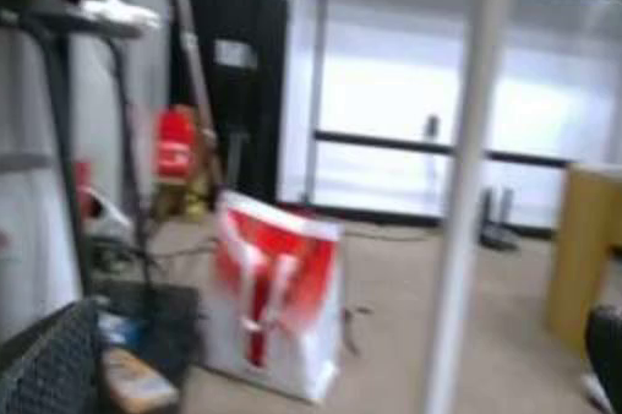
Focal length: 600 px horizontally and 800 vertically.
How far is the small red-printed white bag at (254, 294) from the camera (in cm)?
139.1
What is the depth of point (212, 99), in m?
2.766
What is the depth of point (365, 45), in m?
2.844
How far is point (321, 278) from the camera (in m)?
1.282
